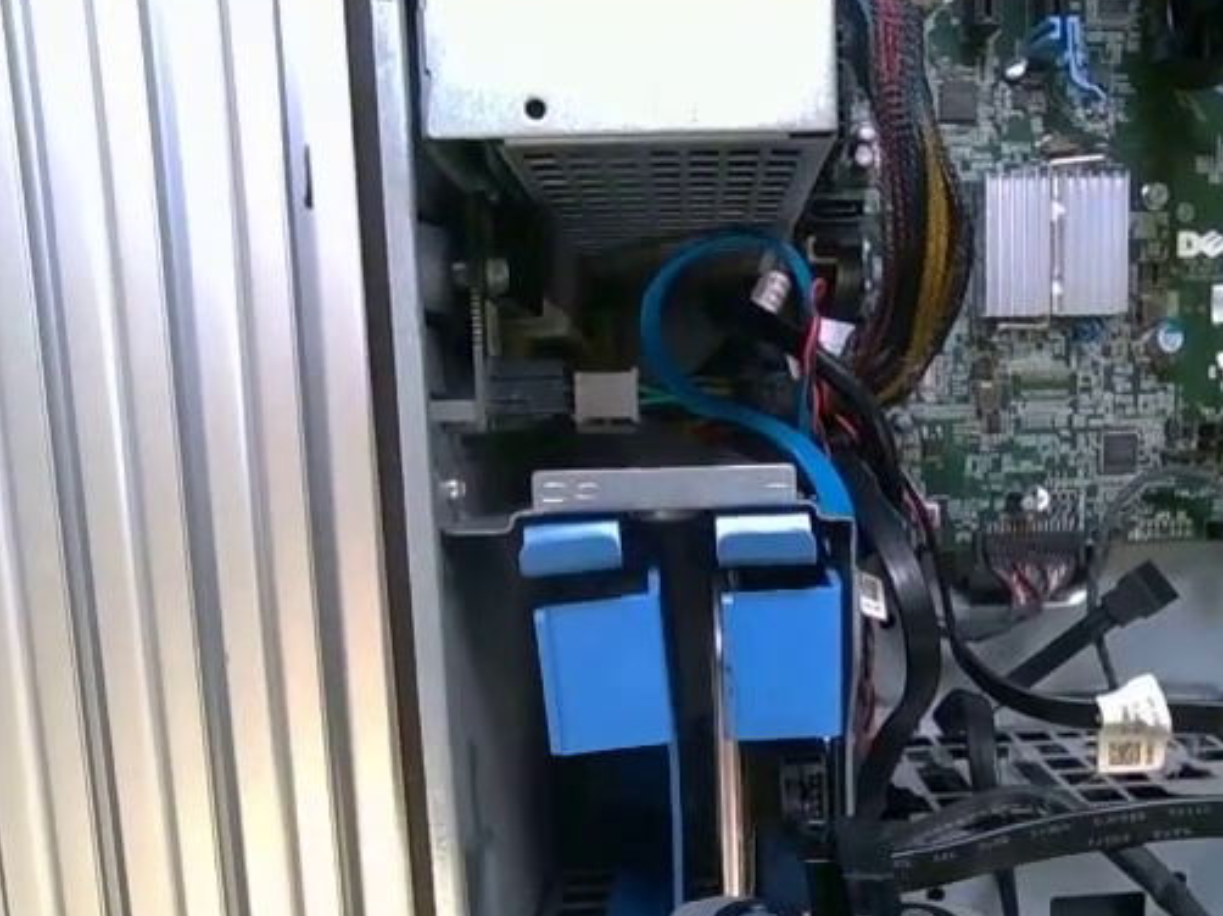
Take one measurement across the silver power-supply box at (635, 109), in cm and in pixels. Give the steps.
Physical size ≈ 6.2 cm
Endpoints: (422, 109), (836, 109)
Size in pixels = 836 − 422 = 414 px
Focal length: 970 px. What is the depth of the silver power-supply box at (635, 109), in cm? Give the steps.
Distance from the camera = focal length × physical size ÷ size in pixels = 970 × 6.2 ÷ 414 = 14.5 cm
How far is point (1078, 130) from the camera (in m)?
0.29
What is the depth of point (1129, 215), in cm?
29.0
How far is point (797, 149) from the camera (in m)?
0.15
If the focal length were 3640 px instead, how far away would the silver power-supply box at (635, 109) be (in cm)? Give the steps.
Distance from the camera = focal length × physical size ÷ size in pixels = 3640 × 6.2 ÷ 414 = 54.5 cm
